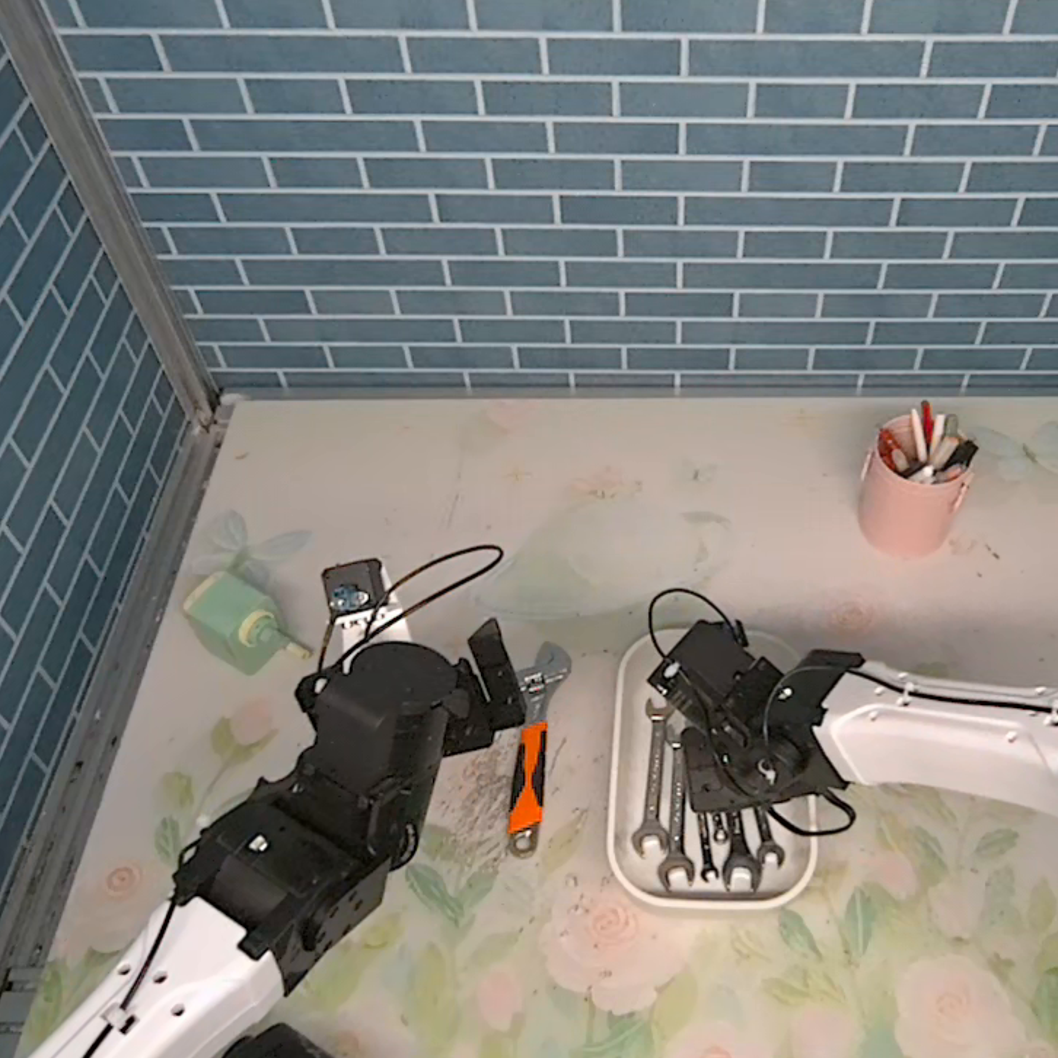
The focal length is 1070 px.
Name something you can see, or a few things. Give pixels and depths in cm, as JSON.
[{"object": "pink pen cup", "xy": [905, 510], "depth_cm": 103.6}]
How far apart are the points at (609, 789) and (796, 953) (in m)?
0.195
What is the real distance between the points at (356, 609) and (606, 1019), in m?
0.392
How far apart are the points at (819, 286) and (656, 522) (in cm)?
30.9
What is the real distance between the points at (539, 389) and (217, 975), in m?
0.852
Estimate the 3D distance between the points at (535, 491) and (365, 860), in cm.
60.5
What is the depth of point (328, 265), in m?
1.128
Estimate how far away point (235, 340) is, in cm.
121.7
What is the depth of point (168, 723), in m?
0.967
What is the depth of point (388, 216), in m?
1.082
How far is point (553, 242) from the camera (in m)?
1.109
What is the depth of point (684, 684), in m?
0.746
